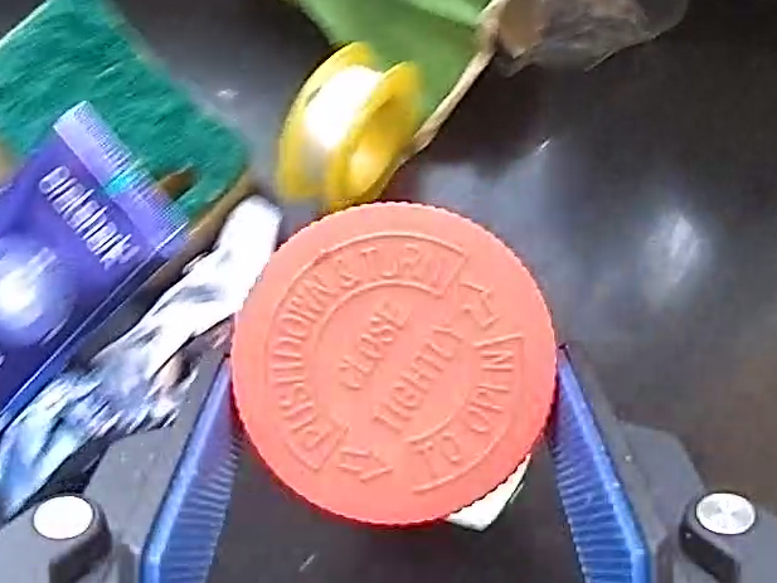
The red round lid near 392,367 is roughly 48 mm across.
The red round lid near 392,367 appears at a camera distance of 111 mm.
